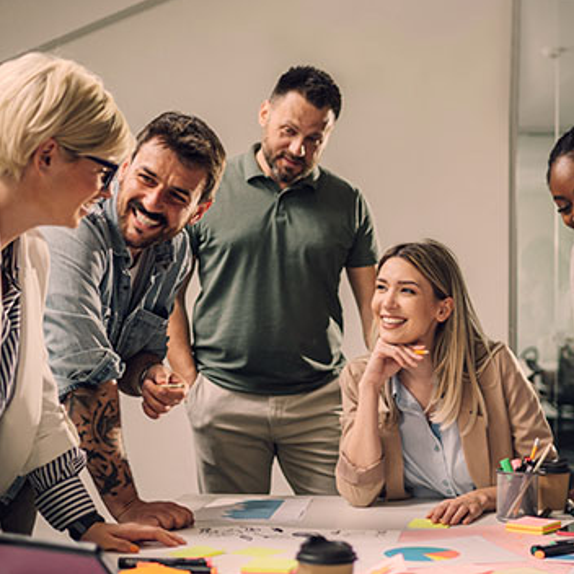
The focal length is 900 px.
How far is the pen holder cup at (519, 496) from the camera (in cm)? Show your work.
Edge pixels: (516, 471), (516, 518)
Physical size ~ 9.2 cm
Size in the image = 518 - 471 = 47 px
Distance = focal length * physical size / size in the image = 900 * 9.2 / 47 = 176.2 cm
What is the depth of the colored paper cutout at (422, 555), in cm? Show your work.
Edge pixels: (384, 554), (459, 554)
Physical size ~ 12.1 cm
Size in the image = 459 - 384 = 75 px
Distance = focal length * physical size / size in the image = 900 * 12.1 / 75 = 145.2 cm
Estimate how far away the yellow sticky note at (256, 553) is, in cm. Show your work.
Edge pixels: (234, 552), (283, 552)
Physical size ~ 8.1 cm
Size in the image = 283 - 234 = 49 px
Distance = focal length * physical size / size in the image = 900 * 8.1 / 49 = 148.8 cm
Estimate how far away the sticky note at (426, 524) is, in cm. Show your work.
Edge pixels: (407, 526), (451, 527)
Physical size ~ 8.2 cm
Size in the image = sqrt((451 - 407)**2 + (527 - 526)**2) = 44 px
Distance = focal length * physical size / size in the image = 900 * 8.2 / 44 = 167.7 cm
